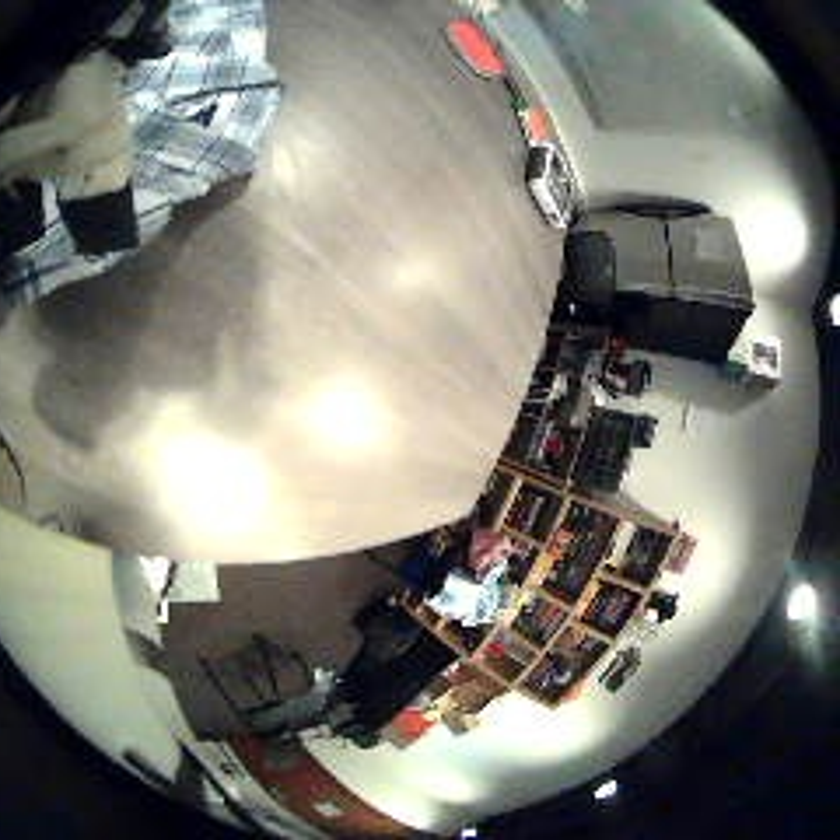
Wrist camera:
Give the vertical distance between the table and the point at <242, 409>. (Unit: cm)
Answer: ~0.0 centimetres
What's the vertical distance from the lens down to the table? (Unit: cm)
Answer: ~22.2 centimetres
